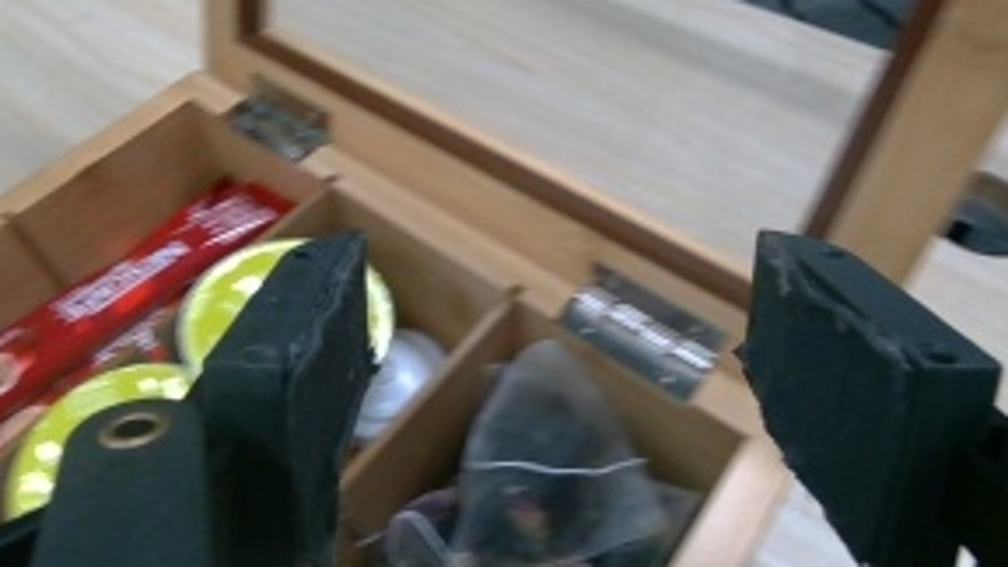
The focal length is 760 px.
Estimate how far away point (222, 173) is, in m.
0.281
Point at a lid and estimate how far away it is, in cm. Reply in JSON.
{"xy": [670, 110], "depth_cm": 18.6}
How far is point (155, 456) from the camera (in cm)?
6.3
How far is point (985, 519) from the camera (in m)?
0.066
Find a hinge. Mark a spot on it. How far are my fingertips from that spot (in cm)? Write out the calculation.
Where the fingertips would meet: pixel (552, 278), depth: about 11.2 cm
Hinge: pixel (649, 334), depth: about 19.3 cm
Forward = object depth - fingertip depth = 19.3 - 11.2 = 8.1 cm
Right of the fingertips: about 3.1 cm
Down from the fingertips: about 1.9 cm
Distance = sqrt(forward^2 + right^2 + down^2) = sqrt(8.1^2 + 3.1^2 + 1.9^2) = 8.9 cm
